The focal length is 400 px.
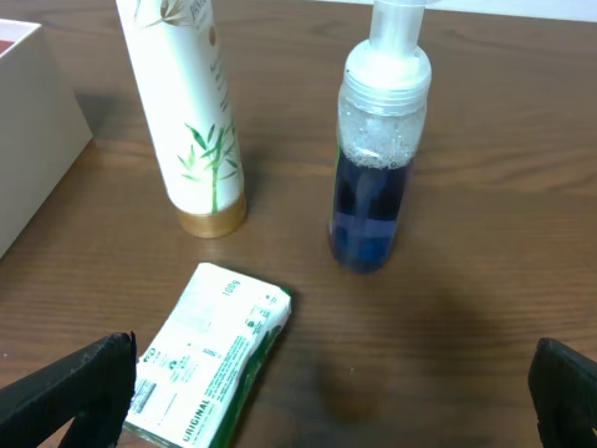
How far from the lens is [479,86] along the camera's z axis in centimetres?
40.7

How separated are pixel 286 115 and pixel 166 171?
0.547 feet

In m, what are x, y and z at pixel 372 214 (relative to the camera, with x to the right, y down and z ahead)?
(0.041, -0.005, 0.217)

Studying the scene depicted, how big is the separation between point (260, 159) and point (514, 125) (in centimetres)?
24.0

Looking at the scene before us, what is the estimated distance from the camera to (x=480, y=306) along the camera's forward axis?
0.241 meters

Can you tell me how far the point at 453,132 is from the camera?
0.355 meters

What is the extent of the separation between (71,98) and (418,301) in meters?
0.288

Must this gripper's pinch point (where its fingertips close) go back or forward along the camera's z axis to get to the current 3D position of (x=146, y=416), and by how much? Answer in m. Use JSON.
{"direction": "forward", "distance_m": 0.082}

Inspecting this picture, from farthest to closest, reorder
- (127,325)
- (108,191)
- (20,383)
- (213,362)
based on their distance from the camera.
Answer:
1. (108,191)
2. (127,325)
3. (213,362)
4. (20,383)

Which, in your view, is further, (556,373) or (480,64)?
(480,64)

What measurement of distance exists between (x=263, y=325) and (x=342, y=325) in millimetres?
53

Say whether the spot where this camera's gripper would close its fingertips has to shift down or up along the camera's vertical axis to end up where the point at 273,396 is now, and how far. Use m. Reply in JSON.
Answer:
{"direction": "down", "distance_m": 0.054}

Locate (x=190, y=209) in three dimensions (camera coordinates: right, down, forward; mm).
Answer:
(-64, -9, 250)

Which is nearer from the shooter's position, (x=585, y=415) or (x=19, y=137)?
(x=585, y=415)

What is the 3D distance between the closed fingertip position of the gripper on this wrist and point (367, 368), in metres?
0.134

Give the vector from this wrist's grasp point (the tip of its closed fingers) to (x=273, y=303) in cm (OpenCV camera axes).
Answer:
(-2.0, 0.7, 11.7)

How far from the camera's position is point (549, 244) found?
27.2 centimetres

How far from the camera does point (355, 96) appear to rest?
7.23 inches

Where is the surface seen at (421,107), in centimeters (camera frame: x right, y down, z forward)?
(5.8, -5.5, 18.6)

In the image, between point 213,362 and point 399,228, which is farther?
point 399,228

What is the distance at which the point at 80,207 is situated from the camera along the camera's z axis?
294 mm

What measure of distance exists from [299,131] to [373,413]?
23.5 centimetres

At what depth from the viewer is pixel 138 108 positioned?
14.61 inches

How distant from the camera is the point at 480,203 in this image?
0.974 feet

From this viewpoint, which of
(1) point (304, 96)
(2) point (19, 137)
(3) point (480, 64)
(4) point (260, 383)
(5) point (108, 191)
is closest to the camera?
(4) point (260, 383)

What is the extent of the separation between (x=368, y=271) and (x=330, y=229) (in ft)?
0.134

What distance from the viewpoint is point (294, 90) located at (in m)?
0.395
